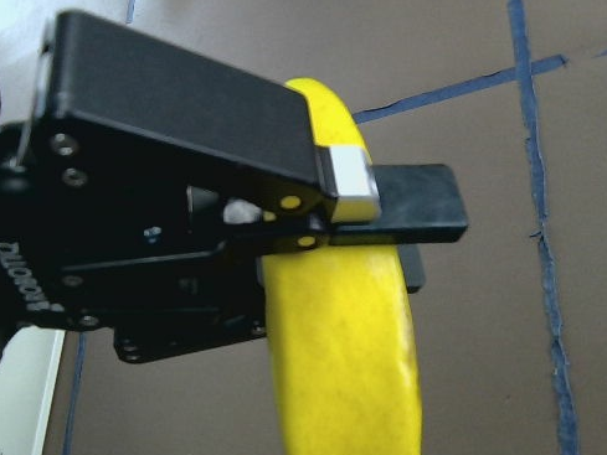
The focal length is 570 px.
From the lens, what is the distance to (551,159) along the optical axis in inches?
13.82

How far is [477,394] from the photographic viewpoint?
33.1 cm

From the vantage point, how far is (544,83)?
0.37 meters

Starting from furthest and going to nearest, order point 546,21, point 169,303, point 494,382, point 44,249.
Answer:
point 546,21 → point 494,382 → point 169,303 → point 44,249

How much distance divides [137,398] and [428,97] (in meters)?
0.33

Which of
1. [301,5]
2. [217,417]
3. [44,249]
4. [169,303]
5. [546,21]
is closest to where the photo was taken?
[44,249]

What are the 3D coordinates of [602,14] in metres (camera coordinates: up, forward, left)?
(0.131, 0.363, -0.183)

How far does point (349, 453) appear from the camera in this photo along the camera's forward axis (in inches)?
5.27

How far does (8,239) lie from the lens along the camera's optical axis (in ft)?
0.42

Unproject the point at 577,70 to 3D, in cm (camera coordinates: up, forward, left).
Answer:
(9.6, 36.0, -16.7)

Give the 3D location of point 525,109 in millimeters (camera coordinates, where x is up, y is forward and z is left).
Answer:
(74, 369, -139)

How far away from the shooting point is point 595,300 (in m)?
0.32

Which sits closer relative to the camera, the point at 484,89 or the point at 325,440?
the point at 325,440

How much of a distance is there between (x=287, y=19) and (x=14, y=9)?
52.5 cm

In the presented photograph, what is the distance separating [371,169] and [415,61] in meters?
0.30

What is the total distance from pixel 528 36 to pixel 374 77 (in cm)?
10.9

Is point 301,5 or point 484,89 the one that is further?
point 301,5

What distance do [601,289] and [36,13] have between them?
30.46 inches

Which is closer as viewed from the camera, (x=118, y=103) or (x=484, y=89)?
(x=118, y=103)

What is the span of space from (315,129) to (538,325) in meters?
0.23

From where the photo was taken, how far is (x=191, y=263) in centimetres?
14.2

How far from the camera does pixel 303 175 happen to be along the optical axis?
0.12m

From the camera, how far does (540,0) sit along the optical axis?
1.270 ft
